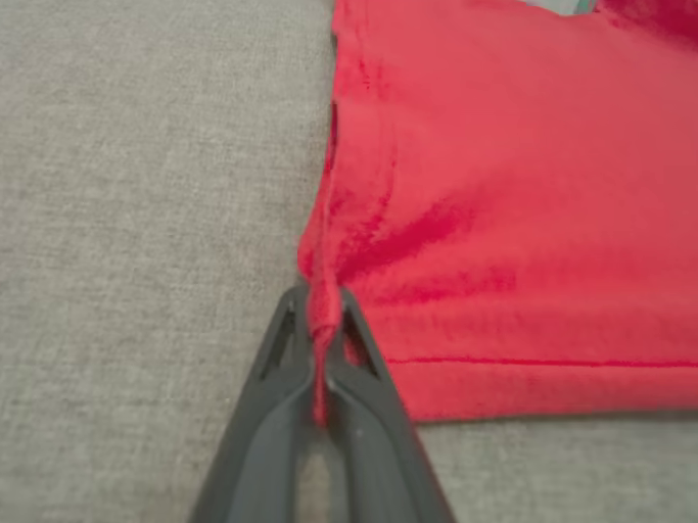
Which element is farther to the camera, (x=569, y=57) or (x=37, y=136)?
(x=569, y=57)

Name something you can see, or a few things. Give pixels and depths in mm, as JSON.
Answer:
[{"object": "red cloth", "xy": [595, 201], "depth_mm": 151}]

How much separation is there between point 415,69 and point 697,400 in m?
0.14

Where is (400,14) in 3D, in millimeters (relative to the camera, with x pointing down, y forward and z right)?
(-107, 216, 22)

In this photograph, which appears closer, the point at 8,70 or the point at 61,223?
the point at 61,223

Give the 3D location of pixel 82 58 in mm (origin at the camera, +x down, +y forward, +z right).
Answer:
(-73, 175, -96)

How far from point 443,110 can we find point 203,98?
0.08 m

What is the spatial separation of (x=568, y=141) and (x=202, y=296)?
13.3 cm

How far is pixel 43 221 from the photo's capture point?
0.392 feet

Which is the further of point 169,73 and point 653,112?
point 653,112

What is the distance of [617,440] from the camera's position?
0.338ft

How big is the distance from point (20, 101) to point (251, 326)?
4.46 inches

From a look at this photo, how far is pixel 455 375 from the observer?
103 mm

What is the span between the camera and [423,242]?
13.1 centimetres

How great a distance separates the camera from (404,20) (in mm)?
214

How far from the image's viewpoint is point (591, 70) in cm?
21.3

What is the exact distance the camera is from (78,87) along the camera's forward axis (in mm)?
161

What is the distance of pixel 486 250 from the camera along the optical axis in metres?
0.13
